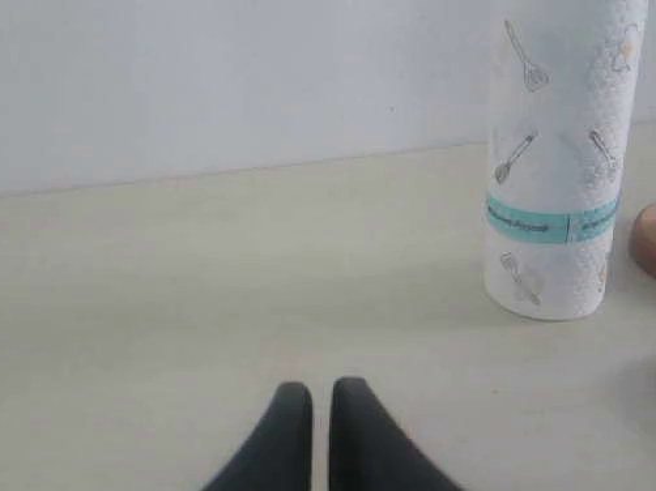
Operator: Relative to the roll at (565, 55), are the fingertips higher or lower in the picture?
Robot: In the picture, the fingertips appear lower than the roll at (565, 55).
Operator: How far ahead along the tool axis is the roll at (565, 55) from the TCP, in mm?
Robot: Approximately 253 mm.
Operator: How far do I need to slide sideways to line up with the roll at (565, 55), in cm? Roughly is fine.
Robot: Approximately 12 cm to the right.
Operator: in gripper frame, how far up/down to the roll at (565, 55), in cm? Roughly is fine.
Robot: Go 7 cm up.
